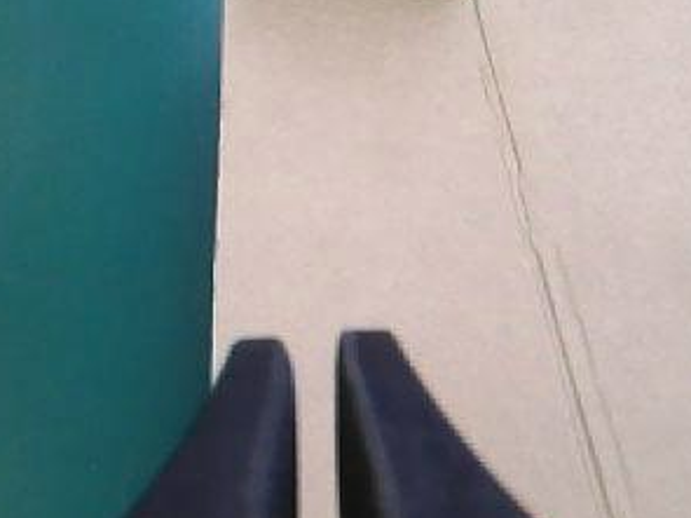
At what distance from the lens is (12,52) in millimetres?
459

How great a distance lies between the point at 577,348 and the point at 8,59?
0.845 feet

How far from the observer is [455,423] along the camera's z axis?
320 millimetres

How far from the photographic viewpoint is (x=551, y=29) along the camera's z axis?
43.2 cm

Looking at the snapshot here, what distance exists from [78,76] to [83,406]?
0.158 metres

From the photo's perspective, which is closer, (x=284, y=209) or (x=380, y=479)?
(x=380, y=479)

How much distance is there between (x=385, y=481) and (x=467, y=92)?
1.093 feet

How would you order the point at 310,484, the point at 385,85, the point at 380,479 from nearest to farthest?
the point at 380,479 < the point at 310,484 < the point at 385,85

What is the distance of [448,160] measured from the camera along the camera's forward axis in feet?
1.277

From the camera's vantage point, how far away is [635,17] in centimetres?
43.1

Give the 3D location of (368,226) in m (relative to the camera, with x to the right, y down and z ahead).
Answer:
(0.007, -0.011, 0.372)

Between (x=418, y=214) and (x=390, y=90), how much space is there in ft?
0.209

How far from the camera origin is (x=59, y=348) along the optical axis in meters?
0.352

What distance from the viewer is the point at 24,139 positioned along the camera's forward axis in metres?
0.421

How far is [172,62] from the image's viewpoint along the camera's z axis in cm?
44.4

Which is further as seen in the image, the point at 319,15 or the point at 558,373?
the point at 319,15

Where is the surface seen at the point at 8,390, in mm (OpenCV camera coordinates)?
(-99, 38, 343)

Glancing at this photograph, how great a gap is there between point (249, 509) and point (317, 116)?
332 millimetres

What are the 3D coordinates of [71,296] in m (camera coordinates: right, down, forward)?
(-0.086, 0.012, 0.366)

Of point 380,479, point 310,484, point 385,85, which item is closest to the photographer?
point 380,479

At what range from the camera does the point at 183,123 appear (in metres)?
0.418

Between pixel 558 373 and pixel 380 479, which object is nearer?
pixel 380 479

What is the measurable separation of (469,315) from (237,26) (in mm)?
173
